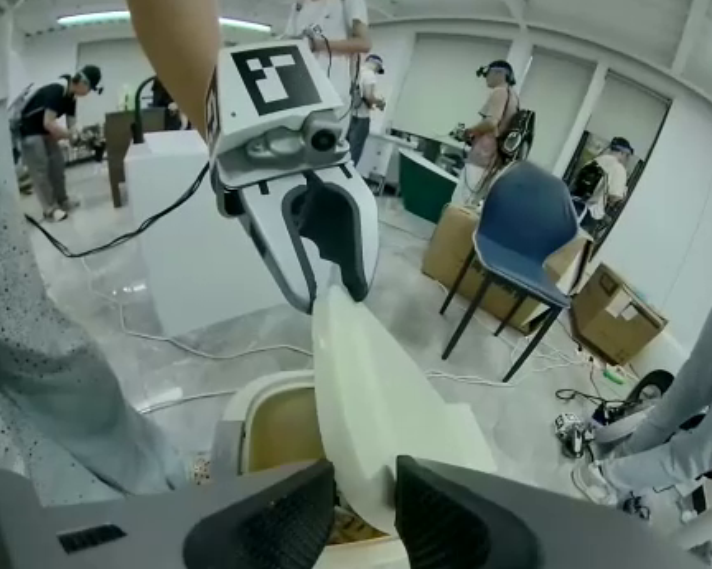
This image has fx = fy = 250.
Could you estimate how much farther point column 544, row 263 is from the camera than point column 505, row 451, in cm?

43.0 cm

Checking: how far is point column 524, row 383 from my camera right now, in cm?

96.8 cm

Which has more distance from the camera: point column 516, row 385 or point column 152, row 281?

point column 516, row 385

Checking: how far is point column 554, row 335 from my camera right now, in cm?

144.3 cm

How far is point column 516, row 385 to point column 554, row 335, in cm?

83.1 cm

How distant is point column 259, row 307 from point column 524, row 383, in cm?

123.3 cm

